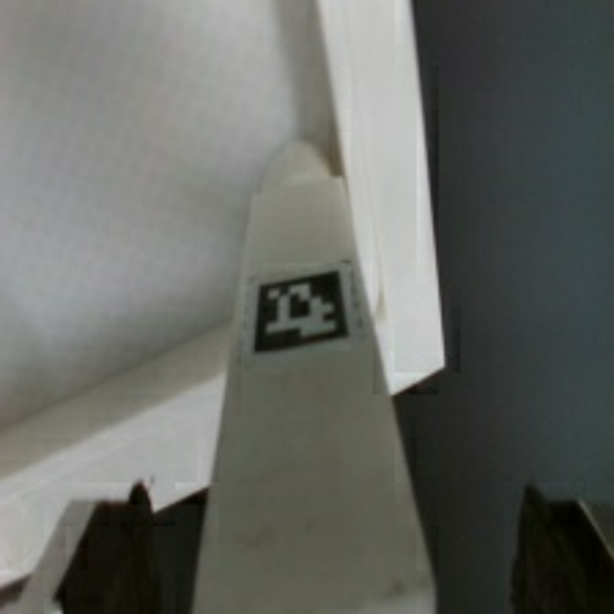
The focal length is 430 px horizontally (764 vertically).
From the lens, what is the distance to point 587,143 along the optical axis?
18.6cm

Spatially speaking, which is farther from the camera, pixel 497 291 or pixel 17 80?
pixel 497 291

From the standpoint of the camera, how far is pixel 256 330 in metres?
0.097

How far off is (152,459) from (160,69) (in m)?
0.087

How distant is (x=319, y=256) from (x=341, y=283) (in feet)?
0.040

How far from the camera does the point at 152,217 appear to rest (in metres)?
0.178

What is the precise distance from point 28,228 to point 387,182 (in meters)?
0.143

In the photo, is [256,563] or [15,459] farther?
[15,459]

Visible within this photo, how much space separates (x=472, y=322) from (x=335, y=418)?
0.479 ft

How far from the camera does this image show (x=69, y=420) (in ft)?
0.606

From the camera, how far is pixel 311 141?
174 mm

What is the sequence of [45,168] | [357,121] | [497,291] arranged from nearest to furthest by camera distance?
1. [357,121]
2. [45,168]
3. [497,291]

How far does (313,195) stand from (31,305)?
5.02 inches

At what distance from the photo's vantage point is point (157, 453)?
0.580 ft

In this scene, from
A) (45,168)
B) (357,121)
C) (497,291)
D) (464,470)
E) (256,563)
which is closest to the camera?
(256,563)

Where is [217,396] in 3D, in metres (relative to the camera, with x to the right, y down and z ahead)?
(-0.037, 0.021, 0.173)

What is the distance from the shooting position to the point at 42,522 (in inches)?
7.11

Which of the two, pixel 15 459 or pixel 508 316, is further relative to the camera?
pixel 508 316

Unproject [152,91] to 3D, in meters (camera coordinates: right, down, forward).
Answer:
(-0.061, -0.045, 0.166)

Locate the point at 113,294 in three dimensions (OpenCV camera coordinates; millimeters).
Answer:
(-84, -2, 184)

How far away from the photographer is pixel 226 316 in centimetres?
19.0

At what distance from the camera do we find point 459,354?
0.678 ft
